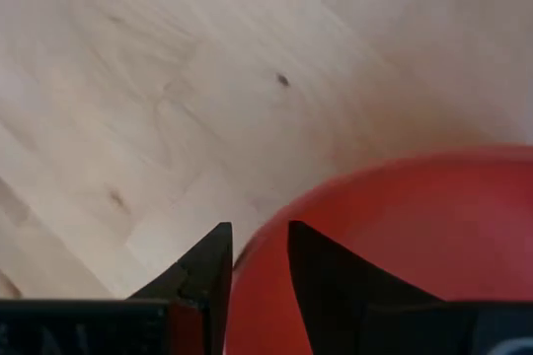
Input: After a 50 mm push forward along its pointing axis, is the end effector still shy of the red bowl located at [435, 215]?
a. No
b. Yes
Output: a
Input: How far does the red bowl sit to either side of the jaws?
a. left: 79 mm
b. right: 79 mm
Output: b
